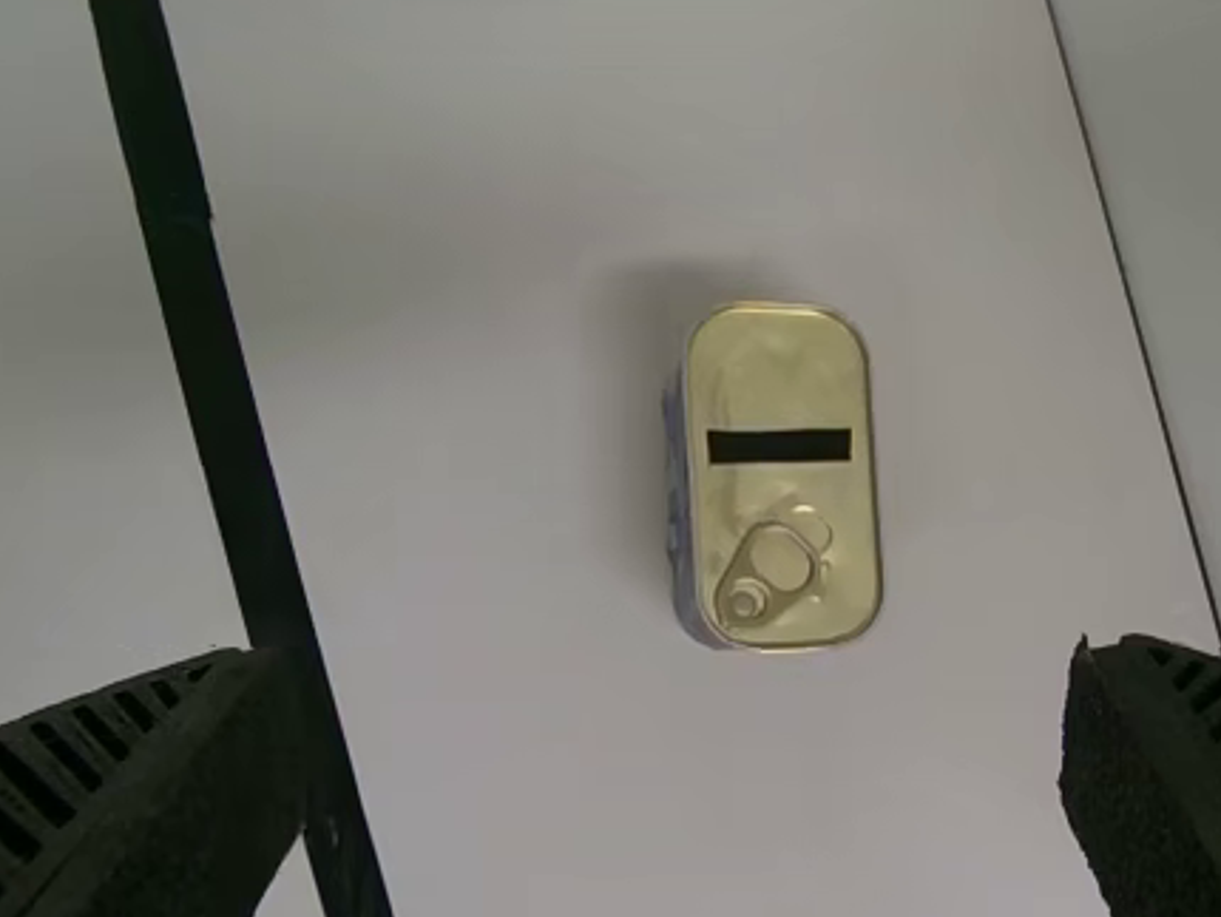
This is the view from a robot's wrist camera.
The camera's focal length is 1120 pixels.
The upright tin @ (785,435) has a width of 6 cm.
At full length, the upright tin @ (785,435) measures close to 10 cm.
